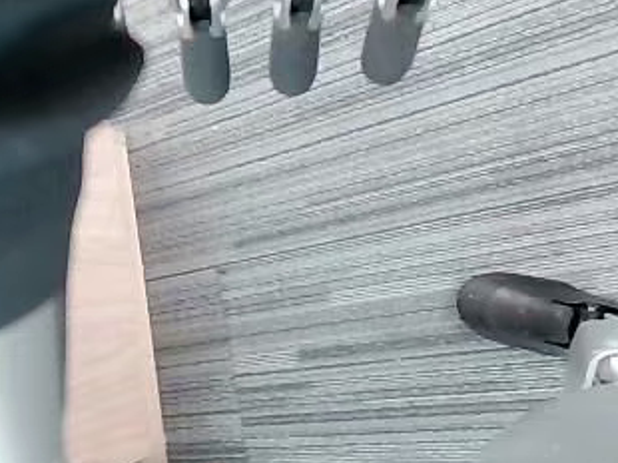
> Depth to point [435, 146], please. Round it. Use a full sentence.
The depth of point [435, 146] is 25 inches.
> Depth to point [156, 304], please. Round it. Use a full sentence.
The depth of point [156, 304] is 28 inches.
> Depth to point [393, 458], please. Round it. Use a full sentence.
The depth of point [393, 458] is 25 inches.
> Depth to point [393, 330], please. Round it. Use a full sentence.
The depth of point [393, 330] is 25 inches.
